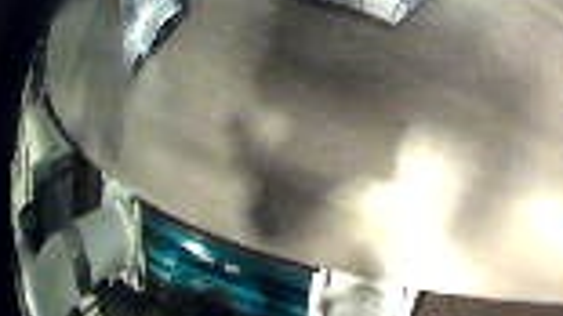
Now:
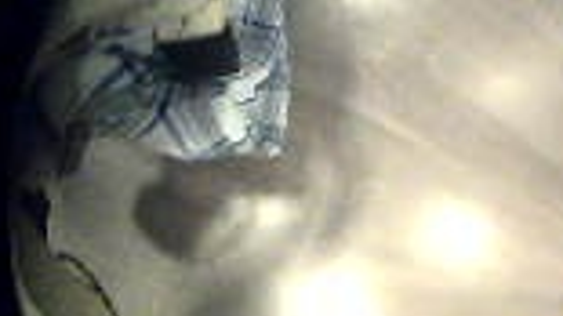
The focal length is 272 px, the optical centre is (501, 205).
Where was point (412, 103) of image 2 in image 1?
out of view
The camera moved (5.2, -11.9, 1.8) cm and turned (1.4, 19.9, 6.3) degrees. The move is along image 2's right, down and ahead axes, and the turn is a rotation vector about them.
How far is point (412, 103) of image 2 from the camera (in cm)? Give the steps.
Match in image 1: out of view, so can't triangulate
Estimated depth ~ 24.0 cm
